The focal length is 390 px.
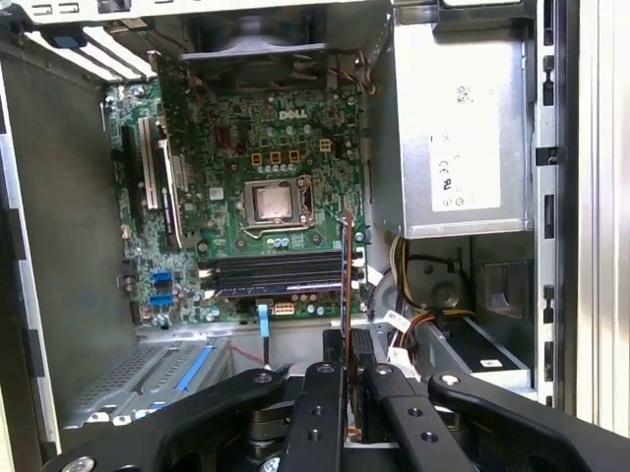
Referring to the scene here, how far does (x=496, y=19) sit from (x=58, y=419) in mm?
376

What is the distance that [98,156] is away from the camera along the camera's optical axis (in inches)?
14.33

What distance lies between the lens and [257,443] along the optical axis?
0.340ft

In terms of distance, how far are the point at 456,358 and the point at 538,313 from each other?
0.223 feet

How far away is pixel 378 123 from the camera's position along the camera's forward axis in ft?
1.04

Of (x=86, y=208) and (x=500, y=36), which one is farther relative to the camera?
(x=86, y=208)

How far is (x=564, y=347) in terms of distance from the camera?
239 millimetres

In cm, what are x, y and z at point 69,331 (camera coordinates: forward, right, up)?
(30.5, -19.5, -7.3)

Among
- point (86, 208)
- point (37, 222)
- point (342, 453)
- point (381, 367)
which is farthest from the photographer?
point (86, 208)

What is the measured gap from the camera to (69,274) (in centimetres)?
31.1

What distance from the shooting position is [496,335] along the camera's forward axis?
0.31 metres

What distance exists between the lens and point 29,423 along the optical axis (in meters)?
0.25

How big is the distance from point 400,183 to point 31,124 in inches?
10.59

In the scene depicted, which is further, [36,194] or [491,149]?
[36,194]

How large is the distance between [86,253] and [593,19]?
1.303ft

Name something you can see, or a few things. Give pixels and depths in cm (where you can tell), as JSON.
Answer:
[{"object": "processor socket", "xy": [273, 202], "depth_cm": 38.1}, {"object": "ram", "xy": [346, 280]}]

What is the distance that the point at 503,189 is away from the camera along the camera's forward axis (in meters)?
0.24

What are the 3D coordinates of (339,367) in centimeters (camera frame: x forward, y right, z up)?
(12.2, 0.7, -4.0)
